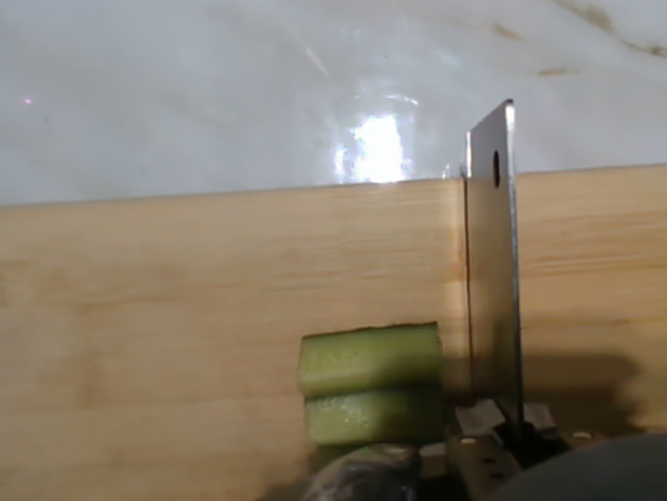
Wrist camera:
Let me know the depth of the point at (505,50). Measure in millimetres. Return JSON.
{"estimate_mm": 280}
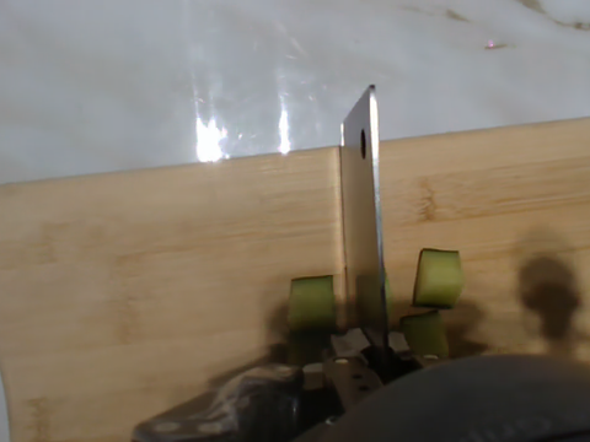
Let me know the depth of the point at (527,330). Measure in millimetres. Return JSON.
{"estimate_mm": 254}
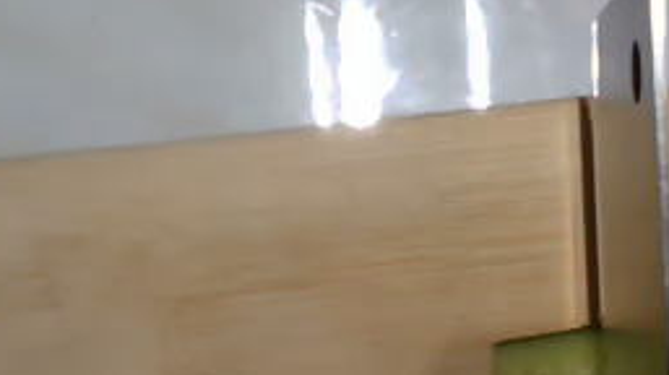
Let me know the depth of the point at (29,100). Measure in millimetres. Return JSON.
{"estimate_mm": 301}
